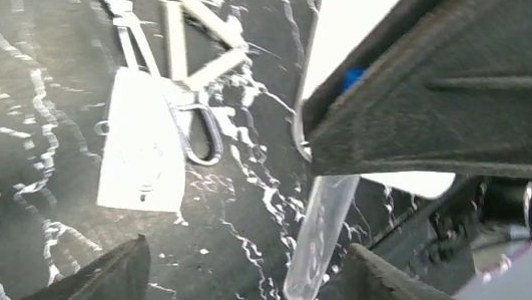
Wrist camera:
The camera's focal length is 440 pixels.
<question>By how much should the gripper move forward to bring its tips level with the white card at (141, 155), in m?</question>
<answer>Around 0.137 metres</answer>
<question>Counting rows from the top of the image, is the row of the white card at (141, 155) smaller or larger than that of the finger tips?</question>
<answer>Smaller</answer>
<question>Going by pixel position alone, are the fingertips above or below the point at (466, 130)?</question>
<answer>Below</answer>
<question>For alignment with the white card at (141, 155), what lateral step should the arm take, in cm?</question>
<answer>7.5 centimetres left</answer>
